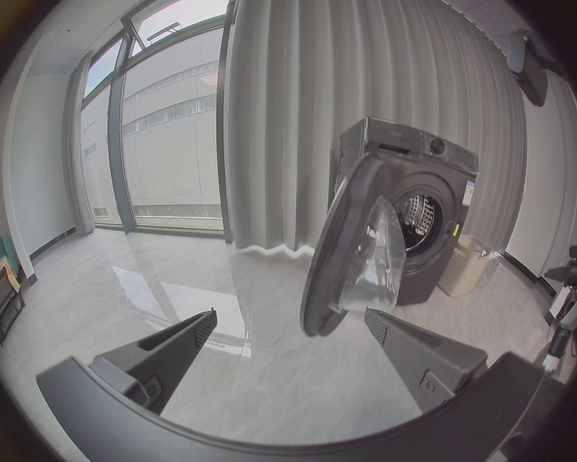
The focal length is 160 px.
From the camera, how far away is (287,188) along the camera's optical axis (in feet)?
3.400

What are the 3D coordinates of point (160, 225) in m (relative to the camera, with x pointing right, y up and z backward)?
(-1.440, 0.068, -1.485)

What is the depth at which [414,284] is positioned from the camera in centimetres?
63.8

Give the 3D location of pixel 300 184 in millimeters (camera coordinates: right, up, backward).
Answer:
(74, 295, -990)

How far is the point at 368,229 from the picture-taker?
25.2cm

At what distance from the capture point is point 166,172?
4.025 ft

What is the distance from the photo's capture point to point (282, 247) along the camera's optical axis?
4.245 feet

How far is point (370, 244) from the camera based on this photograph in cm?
25.2

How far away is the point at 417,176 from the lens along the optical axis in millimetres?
455

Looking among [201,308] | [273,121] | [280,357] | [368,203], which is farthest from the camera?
[273,121]

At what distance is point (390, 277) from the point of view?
243mm

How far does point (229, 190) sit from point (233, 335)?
0.873 m

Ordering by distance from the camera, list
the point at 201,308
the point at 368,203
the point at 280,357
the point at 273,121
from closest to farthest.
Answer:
1. the point at 368,203
2. the point at 280,357
3. the point at 201,308
4. the point at 273,121

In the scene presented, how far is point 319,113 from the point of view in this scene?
32.08 inches

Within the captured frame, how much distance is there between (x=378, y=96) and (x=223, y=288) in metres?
1.507

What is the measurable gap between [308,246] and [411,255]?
0.725 m

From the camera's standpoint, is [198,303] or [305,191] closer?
[198,303]

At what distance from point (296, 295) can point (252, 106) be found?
1.157m

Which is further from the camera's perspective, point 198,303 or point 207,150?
point 207,150

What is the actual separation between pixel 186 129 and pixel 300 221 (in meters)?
1.235

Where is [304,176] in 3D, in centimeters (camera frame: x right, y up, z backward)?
(10.2, 34.6, -98.3)

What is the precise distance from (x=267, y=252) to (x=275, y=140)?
801mm
